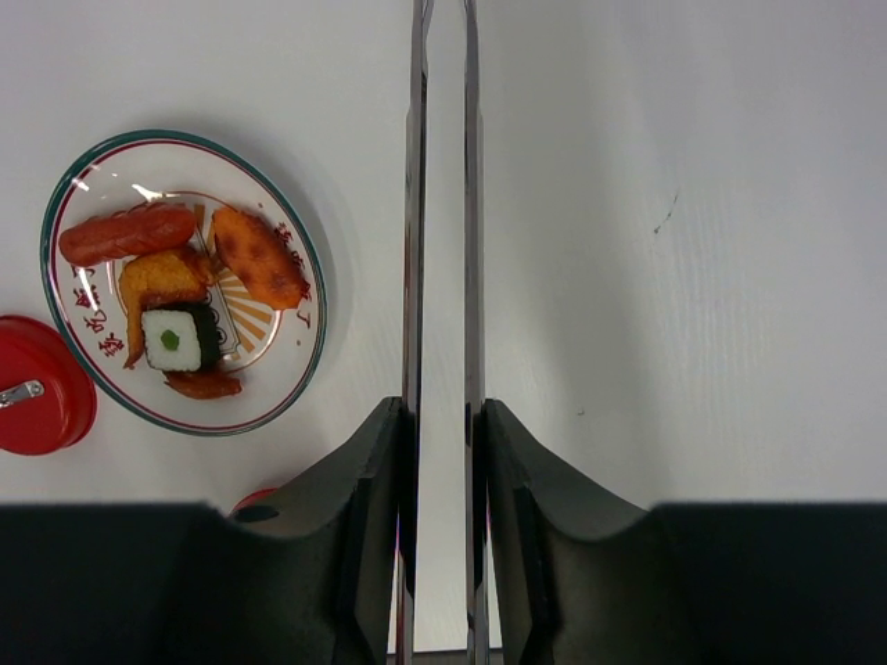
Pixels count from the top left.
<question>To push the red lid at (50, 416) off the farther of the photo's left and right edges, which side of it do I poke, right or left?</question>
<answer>left</answer>
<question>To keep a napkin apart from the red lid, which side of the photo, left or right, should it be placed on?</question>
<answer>right</answer>
